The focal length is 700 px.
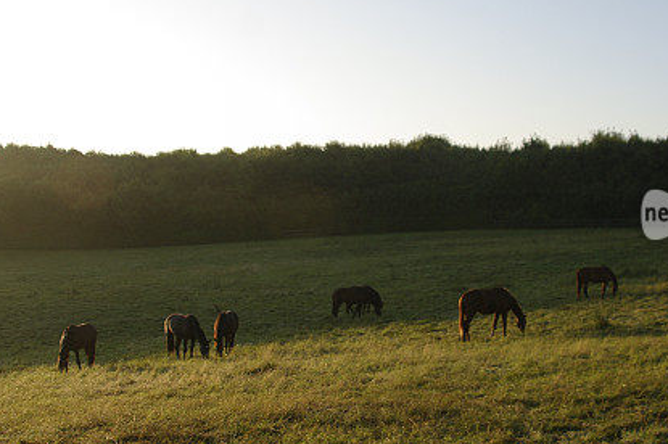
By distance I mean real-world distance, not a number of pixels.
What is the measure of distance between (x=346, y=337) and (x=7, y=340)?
13.5m

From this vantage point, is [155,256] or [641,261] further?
[155,256]

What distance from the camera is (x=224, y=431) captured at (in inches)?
464

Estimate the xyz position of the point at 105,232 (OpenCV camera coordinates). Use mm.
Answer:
(-20643, 942, 64209)

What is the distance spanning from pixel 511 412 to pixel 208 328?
18.0m

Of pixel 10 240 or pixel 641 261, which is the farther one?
pixel 10 240

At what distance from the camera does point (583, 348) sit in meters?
17.5

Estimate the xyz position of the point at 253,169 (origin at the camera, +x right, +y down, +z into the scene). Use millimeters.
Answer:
(-8427, -5511, 74157)

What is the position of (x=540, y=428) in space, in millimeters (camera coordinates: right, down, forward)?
(3357, 3365, 11368)

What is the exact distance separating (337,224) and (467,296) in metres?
45.3

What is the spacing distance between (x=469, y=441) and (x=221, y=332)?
13.0 m

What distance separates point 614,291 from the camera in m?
29.3

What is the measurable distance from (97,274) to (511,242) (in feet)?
95.5

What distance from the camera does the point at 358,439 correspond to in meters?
11.2

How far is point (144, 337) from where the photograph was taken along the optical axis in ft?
89.1

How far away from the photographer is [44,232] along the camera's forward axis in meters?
63.7

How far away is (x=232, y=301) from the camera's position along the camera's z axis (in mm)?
33795

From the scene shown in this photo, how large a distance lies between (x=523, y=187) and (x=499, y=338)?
48088 mm

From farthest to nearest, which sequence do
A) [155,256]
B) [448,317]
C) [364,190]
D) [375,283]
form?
1. [364,190]
2. [155,256]
3. [375,283]
4. [448,317]

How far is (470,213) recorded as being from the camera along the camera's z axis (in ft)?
217

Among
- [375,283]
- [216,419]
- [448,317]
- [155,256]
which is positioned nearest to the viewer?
[216,419]

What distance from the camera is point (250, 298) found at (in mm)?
34491

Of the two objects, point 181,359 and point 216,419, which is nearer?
point 216,419
